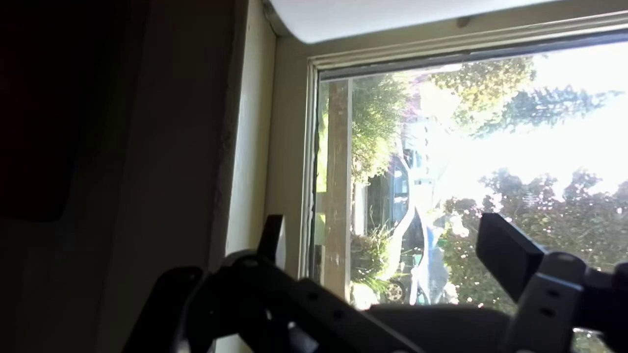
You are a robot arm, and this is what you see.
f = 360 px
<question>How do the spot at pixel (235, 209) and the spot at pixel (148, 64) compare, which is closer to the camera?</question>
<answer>The spot at pixel (235, 209).</answer>
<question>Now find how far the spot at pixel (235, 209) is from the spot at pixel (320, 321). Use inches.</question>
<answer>11.8 inches.</answer>
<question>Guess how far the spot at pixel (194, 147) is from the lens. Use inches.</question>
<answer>15.8 inches.</answer>
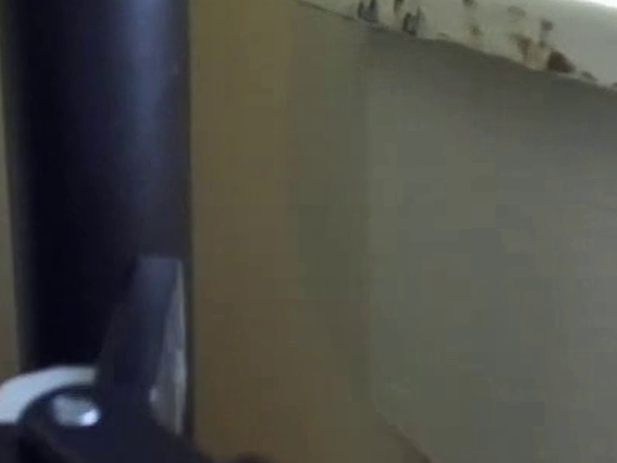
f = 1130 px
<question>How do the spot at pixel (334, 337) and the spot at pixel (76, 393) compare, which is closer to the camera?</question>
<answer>The spot at pixel (76, 393).</answer>
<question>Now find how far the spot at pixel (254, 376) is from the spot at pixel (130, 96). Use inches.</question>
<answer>15.0 inches.</answer>
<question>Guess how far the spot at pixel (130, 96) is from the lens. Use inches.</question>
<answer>7.1 inches.</answer>
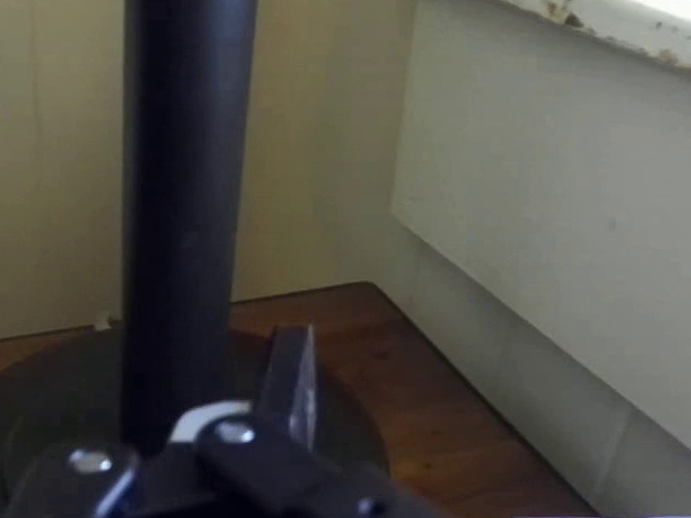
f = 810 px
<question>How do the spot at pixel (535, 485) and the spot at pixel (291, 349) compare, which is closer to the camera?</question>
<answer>The spot at pixel (291, 349).</answer>
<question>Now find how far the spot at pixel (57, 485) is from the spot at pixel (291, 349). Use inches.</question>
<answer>1.9 inches.</answer>
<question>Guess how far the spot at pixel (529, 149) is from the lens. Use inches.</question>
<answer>14.3 inches.</answer>
